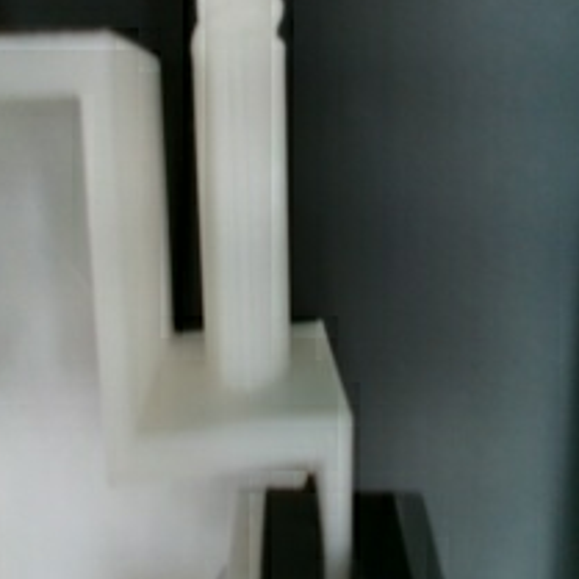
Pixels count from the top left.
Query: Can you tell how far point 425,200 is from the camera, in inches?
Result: Somewhere near 3.7 inches.
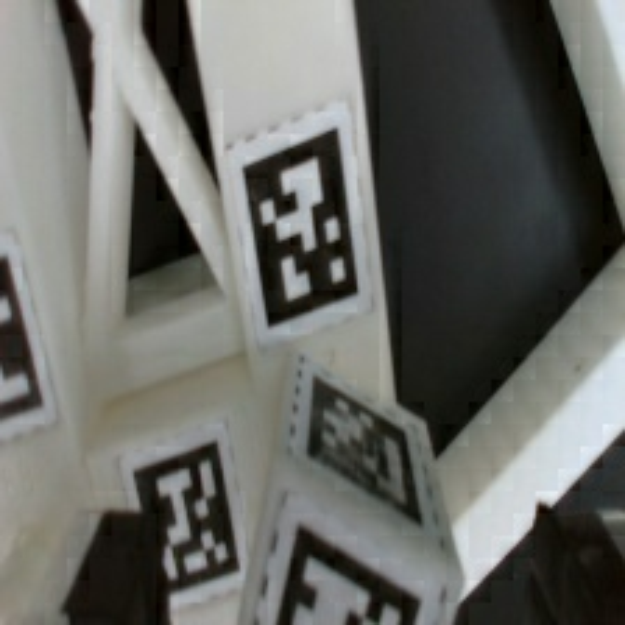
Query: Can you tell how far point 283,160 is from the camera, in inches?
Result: Somewhere near 3.4 inches.
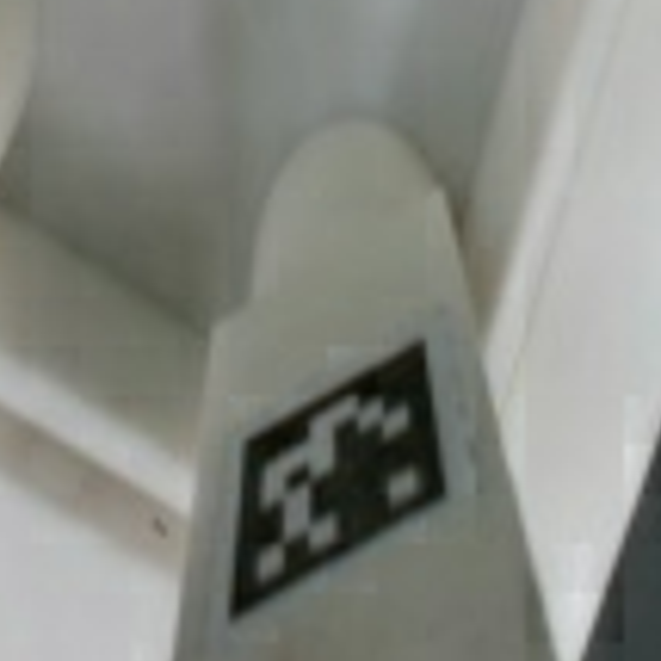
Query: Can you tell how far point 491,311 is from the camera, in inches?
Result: Somewhere near 5.2 inches.
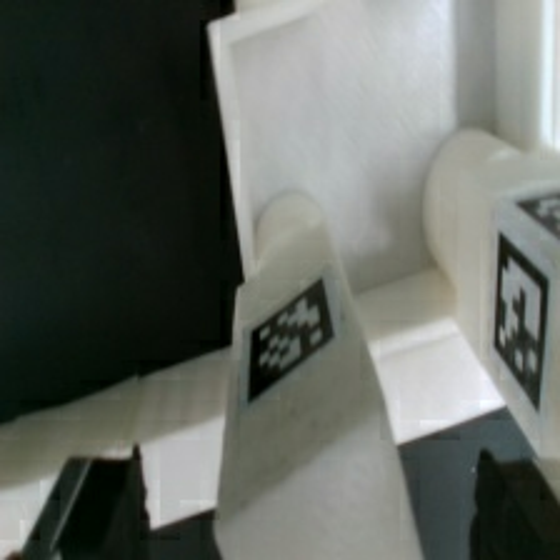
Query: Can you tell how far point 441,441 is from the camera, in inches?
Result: Somewhere near 7.1 inches.
